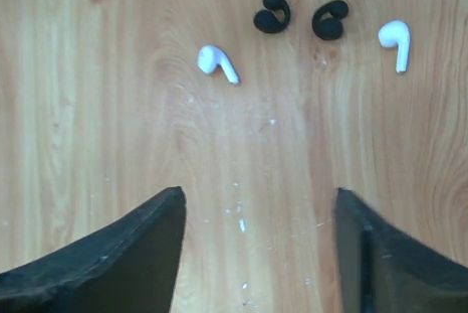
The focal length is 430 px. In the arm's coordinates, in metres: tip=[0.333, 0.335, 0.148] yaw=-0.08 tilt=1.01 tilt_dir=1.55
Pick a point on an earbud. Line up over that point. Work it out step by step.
Earbud: at (326, 26)
Spot straight below the gripper: (283, 203)
Gap right in the picture ~ 0.029 m
Gap up in the picture ~ 0.112 m
Picture right, in the arm's axes = (cos(yaw), sin(yaw)) = (cos(-0.08), sin(-0.08)) = (0.997, -0.080)
Picture up, in the arm's axes = (-sin(yaw), cos(yaw)) = (0.080, 0.997)
Move = gap right * picture right + gap up * picture up = 0.029 * (0.997, -0.080) + 0.112 * (0.080, 0.997) = (0.038, 0.109) m
Goal = tip + move = (0.333, 0.335) + (0.038, 0.109) = (0.371, 0.444) m
Distance to move = sqrt(0.038**2 + 0.109**2) = 0.115 m
Lined up already (within 0.02 m)? 0.115 >= 0.02, so no
